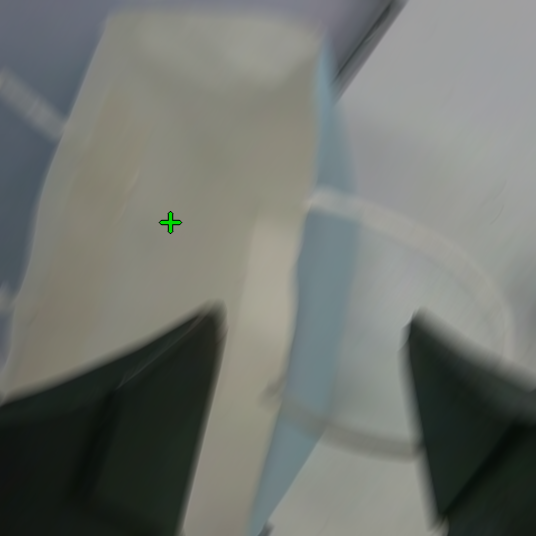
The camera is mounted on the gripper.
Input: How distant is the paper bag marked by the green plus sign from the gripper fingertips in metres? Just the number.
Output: 0.219
